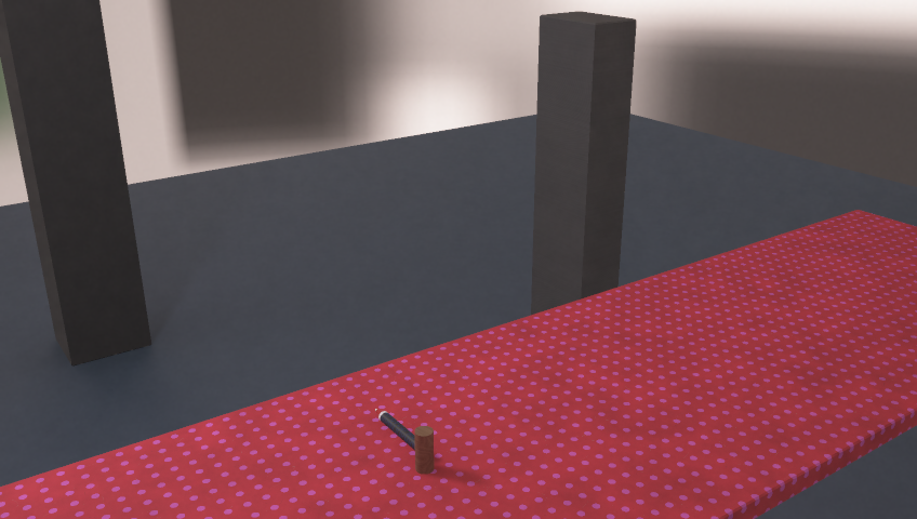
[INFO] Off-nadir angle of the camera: 68 deg
